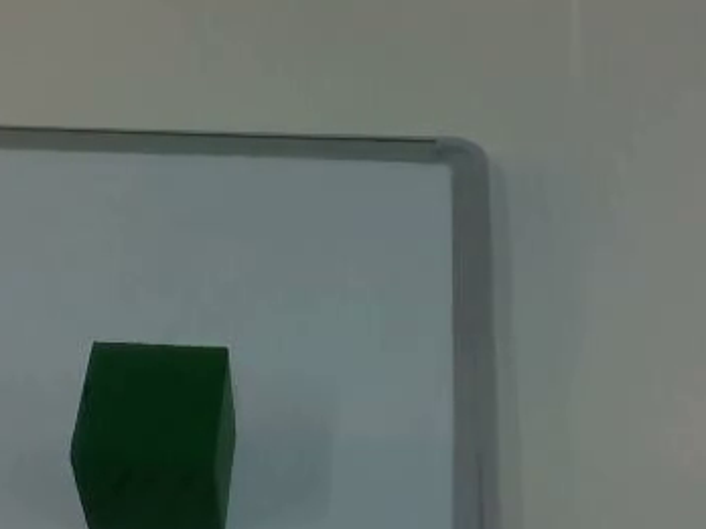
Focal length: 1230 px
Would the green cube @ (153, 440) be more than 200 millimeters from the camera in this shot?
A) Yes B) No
A
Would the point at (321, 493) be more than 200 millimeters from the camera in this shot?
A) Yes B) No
A
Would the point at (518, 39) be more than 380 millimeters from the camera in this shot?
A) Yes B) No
A
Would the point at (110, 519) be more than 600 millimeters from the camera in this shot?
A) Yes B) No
B
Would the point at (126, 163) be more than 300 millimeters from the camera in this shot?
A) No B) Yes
B
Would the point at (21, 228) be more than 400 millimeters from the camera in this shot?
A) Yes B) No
A
